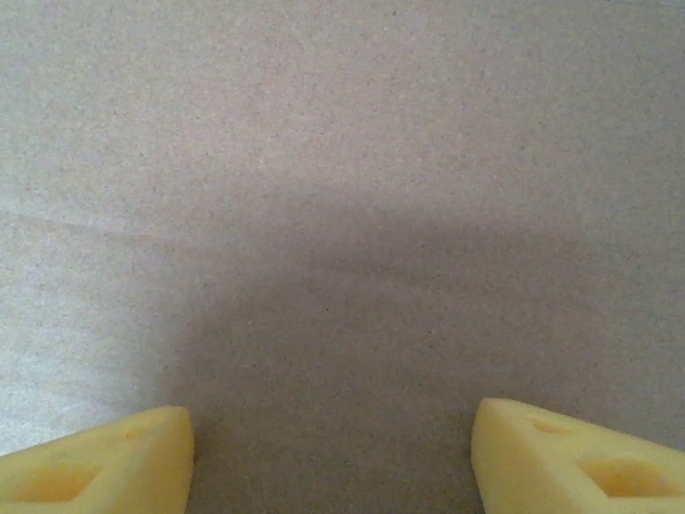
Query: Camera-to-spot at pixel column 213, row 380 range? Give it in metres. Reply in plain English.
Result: Somewhere near 0.099 metres.
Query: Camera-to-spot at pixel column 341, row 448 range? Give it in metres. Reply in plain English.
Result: Somewhere near 0.095 metres.
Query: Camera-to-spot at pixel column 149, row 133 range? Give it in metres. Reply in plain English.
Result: Somewhere near 0.109 metres.
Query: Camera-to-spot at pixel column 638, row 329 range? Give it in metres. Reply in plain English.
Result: Somewhere near 0.096 metres.
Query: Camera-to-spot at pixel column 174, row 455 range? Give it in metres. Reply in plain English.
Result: Somewhere near 0.084 metres.
